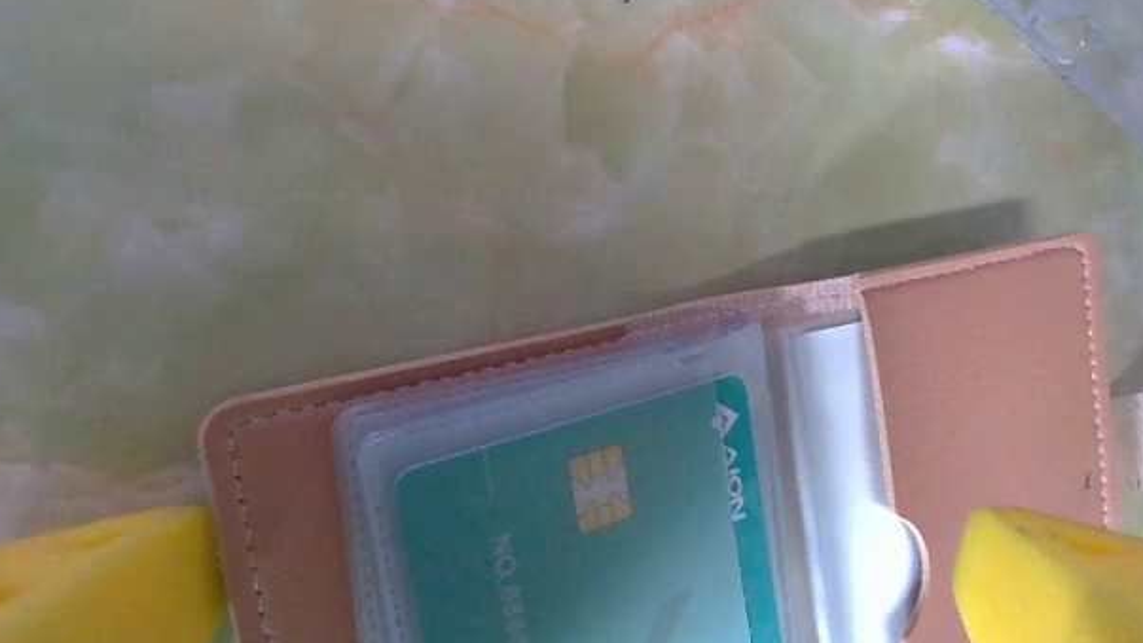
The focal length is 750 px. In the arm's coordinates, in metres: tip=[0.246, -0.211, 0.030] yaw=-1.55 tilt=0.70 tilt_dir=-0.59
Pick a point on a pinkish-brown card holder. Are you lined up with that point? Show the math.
Pinkish-brown card holder: at (996, 378)
Going straight down, the gripper lands at: (563, 483)
Error right in the image ≈ 0.085 m
Error up in the image ≈ 0.011 m
Image right, in the arm's axes = (cos(yaw), sin(yaw)) = (cos(-1.55), sin(-1.55)) = (0.021, -1.000)
Image up, in the arm's axes = (-sin(yaw), cos(yaw)) = (1.000, 0.021)
Move = error right × image right + error up × image up = 0.085 × (0.021, -1.000) + 0.011 × (1.000, 0.021) = (0.013, -0.085) m
Goal = tip + move = (0.246, -0.211) + (0.013, -0.085) = (0.259, -0.296) m
Length of the move = √(0.013² + (-0.085)²) = 0.086 m
Lined up (within 0.02 m)? 0.086 ≥ 0.02, so no
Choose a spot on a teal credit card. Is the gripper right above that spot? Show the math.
Teal credit card: at (577, 566)
Going straight down, the gripper lands at: (563, 483)
Error right in the image ≈ 0.003 m
Error up in the image ≈ -0.012 m
Image right, in the arm's axes = (cos(yaw), sin(yaw)) = (cos(-1.55), sin(-1.55)) = (0.021, -1.000)
Image up, in the arm's axes = (-sin(yaw), cos(yaw)) = (1.000, 0.021)
Move = error right × image right + error up × image up = 0.003 × (0.021, -1.000) + (-0.012) × (1.000, 0.021) = (-0.012, -0.003) m
Goal = tip + move = (0.246, -0.211) + (-0.012, -0.003) = (0.234, -0.214) m
Length of the move = √((-0.012)² + (-0.003)²) = 0.012 m
Lined up (within 0.02 m)? 0.012 < 0.02, so yes
